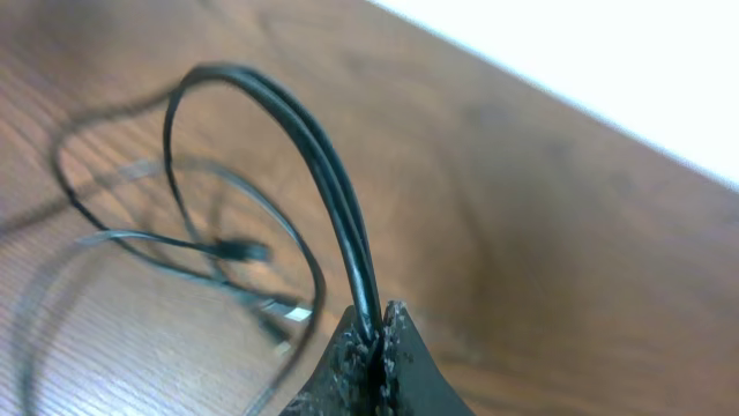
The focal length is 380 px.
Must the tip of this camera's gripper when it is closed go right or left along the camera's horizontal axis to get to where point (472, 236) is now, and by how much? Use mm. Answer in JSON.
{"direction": "right", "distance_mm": 98}

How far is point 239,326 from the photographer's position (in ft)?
0.930

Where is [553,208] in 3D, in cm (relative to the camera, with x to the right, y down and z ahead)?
(18.6, 0.2, 37.1)

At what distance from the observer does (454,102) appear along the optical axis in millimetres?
408

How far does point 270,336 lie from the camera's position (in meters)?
0.284

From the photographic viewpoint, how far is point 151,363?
10.43 inches

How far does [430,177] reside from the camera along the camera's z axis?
36.4 centimetres

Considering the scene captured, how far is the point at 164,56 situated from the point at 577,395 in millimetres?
489

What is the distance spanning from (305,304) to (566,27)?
14.01 inches

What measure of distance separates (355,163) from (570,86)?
25.8 centimetres

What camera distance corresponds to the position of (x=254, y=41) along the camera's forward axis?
15.80 inches

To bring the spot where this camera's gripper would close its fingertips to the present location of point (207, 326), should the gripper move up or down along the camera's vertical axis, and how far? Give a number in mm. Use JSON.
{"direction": "down", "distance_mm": 55}

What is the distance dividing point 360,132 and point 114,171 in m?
0.221

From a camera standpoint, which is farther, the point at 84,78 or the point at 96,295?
the point at 84,78

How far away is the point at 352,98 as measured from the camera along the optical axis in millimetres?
389

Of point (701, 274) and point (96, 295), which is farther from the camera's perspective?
point (701, 274)

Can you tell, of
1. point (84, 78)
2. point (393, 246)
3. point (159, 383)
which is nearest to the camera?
point (159, 383)

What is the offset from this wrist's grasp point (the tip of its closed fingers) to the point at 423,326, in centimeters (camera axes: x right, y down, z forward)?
(4.6, 6.3, 20.9)

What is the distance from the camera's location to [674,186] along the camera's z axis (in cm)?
40.7

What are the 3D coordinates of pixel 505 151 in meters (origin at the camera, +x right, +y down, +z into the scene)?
(0.145, -0.057, 0.391)

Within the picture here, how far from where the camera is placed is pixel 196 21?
40.1 cm

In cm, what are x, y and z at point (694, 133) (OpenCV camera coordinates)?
(34.1, -7.6, 38.5)

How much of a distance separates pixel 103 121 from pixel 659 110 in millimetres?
544

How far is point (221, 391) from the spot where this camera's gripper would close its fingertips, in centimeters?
22.1

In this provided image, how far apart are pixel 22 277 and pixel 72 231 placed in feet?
0.143

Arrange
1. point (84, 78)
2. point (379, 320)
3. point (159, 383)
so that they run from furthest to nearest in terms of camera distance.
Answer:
point (84, 78) > point (159, 383) > point (379, 320)
